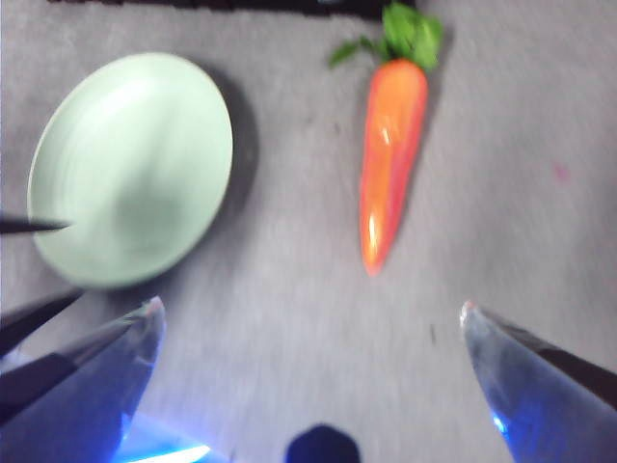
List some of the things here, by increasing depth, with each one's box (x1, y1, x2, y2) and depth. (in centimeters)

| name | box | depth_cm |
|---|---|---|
| orange carrot | [331, 3, 442, 275] | 29.1 |
| light green plate | [28, 53, 232, 287] | 38.7 |

